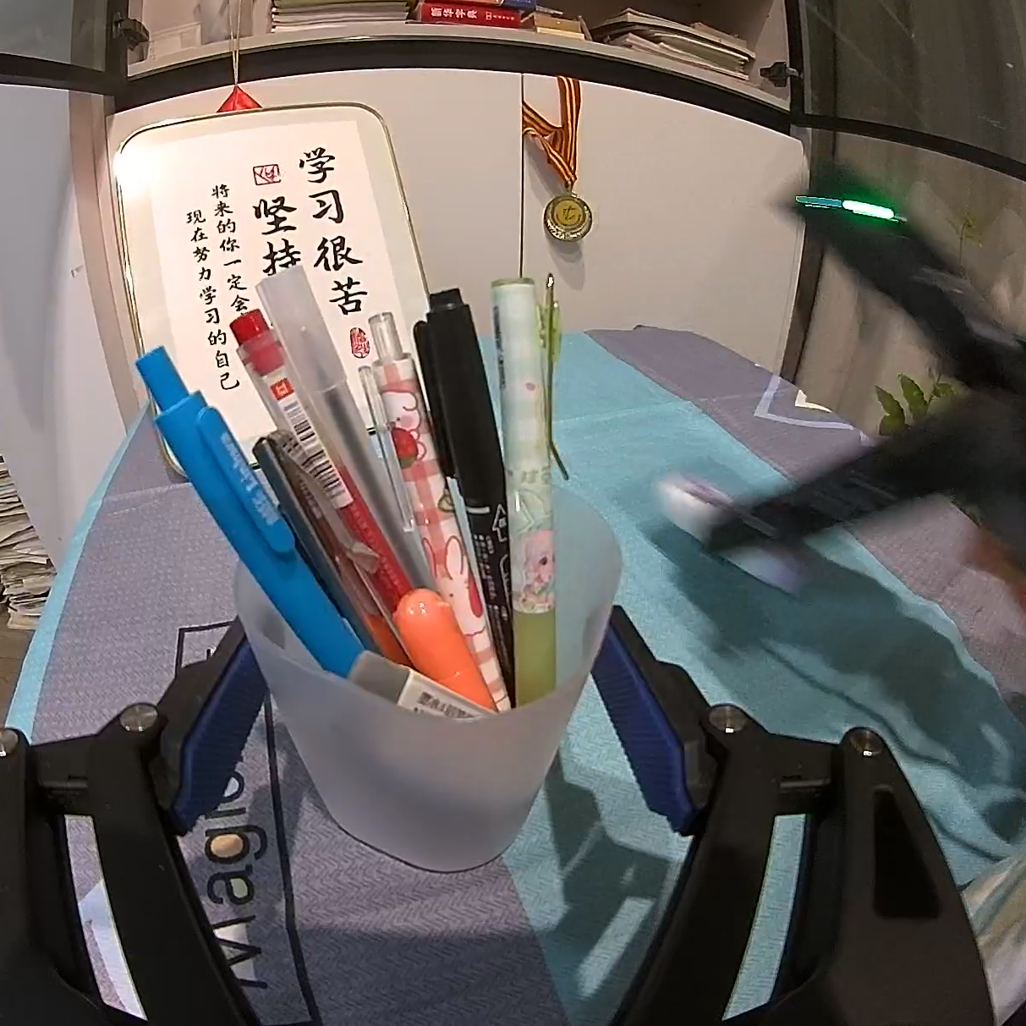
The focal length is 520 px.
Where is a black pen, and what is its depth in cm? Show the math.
Location: (447, 344)
Opposite edges: (436, 293), (513, 653)
Span in the image = sqrt((513 - 436)^2 + (653 - 293)^2) = 368 px
Actual span ≈ 7.8 cm
Distance from the camera = focal length * actual span / span in the image = 520 * 7.8 / 368 = 11.0 cm
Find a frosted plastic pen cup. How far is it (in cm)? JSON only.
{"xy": [438, 794], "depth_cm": 8.6}
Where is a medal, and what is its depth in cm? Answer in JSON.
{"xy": [565, 214], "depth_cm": 59.5}
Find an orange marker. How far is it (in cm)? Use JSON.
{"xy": [425, 619], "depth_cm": 9.8}
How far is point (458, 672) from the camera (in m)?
0.100
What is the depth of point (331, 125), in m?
0.299
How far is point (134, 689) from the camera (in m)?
0.165
